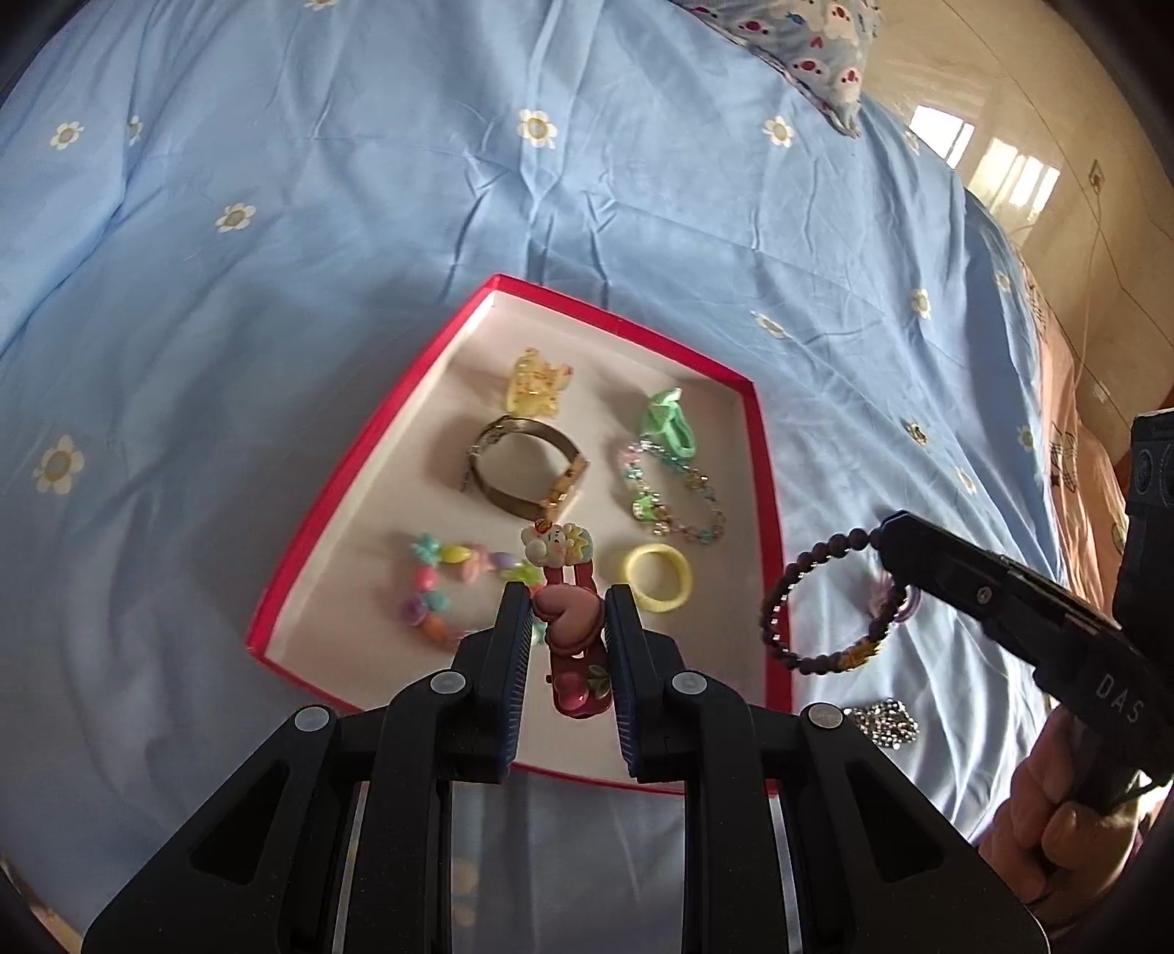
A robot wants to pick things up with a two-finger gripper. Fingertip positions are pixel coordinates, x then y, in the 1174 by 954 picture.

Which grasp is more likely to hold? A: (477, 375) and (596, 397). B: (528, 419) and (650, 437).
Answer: A

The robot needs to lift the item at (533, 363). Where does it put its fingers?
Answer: [[491, 379], [582, 404]]

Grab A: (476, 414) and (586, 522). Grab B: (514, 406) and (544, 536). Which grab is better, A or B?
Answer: A

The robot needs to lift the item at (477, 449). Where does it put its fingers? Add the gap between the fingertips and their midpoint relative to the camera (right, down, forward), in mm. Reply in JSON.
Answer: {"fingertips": [[451, 440], [602, 485]], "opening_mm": 79, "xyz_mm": [-19, -10, 225]}

